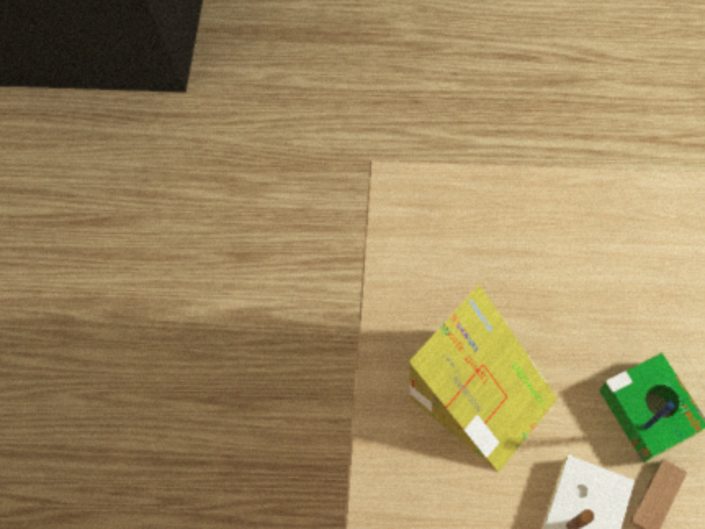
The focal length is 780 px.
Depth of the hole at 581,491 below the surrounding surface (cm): 0.5 centimeters
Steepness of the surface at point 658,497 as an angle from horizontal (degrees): 1 degree
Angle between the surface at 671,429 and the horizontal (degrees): 0 degrees
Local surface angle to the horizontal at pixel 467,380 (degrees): 46 degrees
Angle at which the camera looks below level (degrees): 64 degrees
